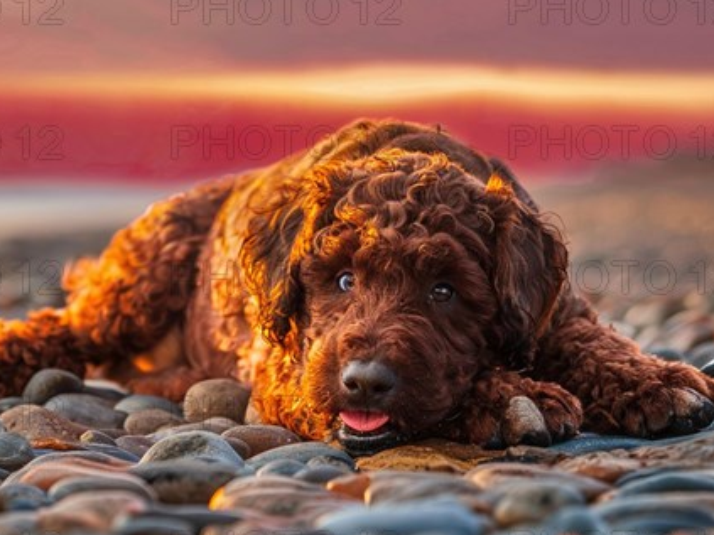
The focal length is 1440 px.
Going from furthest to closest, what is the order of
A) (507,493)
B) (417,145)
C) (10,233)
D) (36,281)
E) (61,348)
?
(10,233)
(36,281)
(61,348)
(417,145)
(507,493)

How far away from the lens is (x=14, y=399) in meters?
9.37

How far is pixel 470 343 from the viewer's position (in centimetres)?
747

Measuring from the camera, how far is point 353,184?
7.74 m

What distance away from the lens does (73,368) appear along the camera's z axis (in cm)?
1047

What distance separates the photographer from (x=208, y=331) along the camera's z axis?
9844mm

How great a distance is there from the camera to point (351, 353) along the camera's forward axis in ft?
22.9

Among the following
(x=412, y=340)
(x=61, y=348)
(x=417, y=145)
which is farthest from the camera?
(x=61, y=348)

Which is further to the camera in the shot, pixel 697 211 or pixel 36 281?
pixel 697 211

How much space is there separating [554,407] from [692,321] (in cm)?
566

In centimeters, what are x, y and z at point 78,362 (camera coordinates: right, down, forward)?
(-204, 69, 1049)

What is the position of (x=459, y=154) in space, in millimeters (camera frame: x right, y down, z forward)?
(620, -682, 8676)

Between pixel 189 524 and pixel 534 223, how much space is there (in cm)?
343

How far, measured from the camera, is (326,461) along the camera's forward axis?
669cm

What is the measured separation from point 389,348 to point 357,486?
1.27m

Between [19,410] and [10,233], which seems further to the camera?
[10,233]

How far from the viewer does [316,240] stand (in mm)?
7627

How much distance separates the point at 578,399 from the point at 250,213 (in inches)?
105

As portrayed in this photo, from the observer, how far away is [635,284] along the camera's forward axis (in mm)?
21046

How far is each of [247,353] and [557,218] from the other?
7.00 ft

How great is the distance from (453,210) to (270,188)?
6.62 ft

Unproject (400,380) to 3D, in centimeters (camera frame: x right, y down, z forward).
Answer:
(21, 54, 690)
